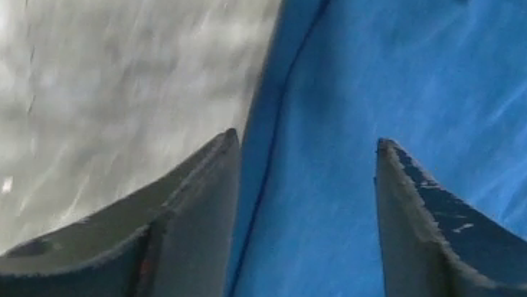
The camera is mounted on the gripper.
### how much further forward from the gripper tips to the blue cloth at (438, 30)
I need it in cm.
6.8 centimetres

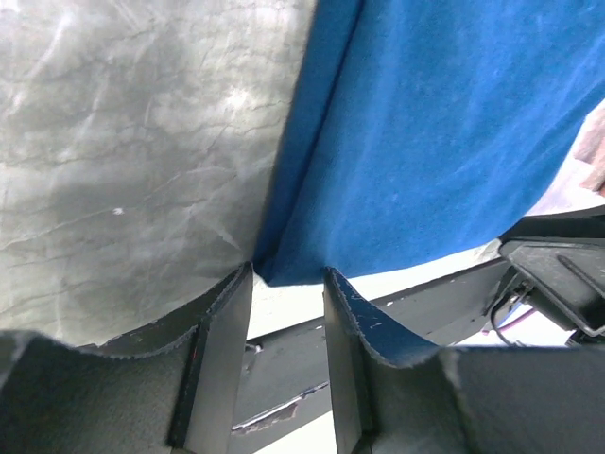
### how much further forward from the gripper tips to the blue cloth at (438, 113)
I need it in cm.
5.0 centimetres

